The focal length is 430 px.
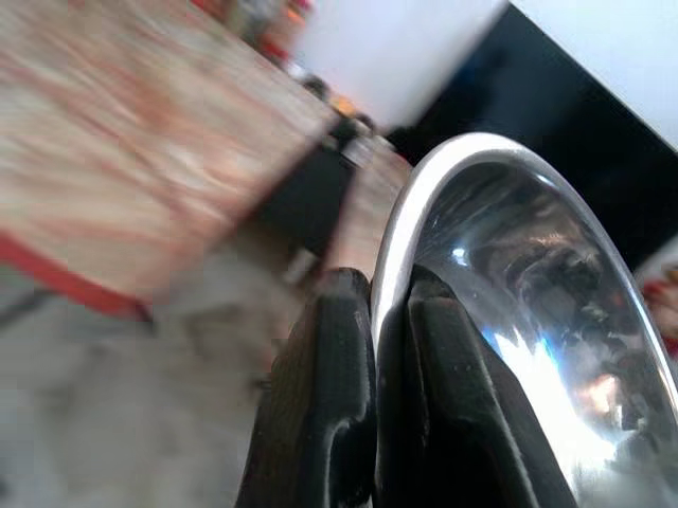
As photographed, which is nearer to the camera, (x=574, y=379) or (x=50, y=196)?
(x=574, y=379)

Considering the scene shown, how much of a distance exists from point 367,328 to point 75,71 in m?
0.456

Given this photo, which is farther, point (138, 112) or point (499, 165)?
point (138, 112)

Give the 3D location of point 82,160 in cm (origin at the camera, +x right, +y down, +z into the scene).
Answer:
(-18.4, -6.7, 30.2)

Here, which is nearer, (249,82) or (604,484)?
(604,484)

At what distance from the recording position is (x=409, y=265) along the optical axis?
3.35 inches

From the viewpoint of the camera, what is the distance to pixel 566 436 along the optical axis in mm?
171

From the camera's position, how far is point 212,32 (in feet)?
2.962

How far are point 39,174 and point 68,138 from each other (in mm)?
61

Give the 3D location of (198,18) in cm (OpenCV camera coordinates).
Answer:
(-31.6, -52.0, 93.6)

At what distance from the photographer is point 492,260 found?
167mm

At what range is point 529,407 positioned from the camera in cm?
6.3

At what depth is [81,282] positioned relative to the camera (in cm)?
22.3

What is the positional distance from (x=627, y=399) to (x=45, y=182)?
1.068ft

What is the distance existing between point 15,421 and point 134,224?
2.682 feet

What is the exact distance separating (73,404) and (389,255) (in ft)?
3.457

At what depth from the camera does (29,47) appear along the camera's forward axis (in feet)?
1.262

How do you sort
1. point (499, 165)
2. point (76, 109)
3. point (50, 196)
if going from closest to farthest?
point (499, 165) < point (50, 196) < point (76, 109)

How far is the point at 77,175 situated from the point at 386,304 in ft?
0.935

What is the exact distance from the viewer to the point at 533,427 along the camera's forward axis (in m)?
0.061

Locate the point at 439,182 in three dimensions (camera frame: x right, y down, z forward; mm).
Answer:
(23, -17, 101)

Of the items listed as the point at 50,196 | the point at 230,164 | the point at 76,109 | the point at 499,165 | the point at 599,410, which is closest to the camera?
the point at 499,165

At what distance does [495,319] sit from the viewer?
172 mm
